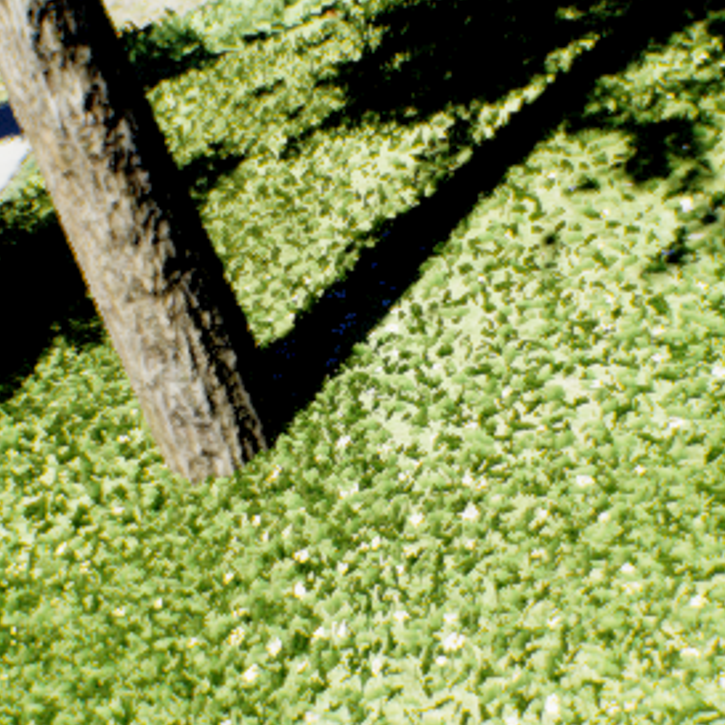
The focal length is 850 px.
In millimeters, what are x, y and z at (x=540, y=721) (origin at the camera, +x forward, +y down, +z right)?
(3474, 1480, 736)

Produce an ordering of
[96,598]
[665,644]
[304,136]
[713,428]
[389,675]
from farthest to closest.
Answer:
1. [304,136]
2. [96,598]
3. [713,428]
4. [389,675]
5. [665,644]

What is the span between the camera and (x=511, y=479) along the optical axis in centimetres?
443

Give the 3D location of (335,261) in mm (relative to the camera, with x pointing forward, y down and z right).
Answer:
(6810, -800, -207)

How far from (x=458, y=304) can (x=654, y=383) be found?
157 cm

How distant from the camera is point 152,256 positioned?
4465 millimetres

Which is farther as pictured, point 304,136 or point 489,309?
point 304,136

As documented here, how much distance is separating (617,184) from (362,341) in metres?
2.27

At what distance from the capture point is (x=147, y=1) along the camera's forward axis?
59.8 feet

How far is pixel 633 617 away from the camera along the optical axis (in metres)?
3.69

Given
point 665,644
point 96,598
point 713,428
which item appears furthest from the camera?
point 96,598

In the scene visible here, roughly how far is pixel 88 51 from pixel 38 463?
3.24 metres

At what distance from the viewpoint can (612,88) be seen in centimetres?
739

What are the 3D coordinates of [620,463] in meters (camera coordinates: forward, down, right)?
(4.33, 0.52, 1.32)

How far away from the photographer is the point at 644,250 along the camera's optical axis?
555 cm

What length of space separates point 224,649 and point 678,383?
2765 mm

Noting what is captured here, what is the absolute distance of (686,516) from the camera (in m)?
3.90

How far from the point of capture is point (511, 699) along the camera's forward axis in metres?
3.56

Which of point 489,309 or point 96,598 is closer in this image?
point 96,598

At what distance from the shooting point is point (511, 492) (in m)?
4.41

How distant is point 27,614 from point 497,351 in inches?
127

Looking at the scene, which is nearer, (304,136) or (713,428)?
(713,428)

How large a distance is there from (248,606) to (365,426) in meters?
1.31
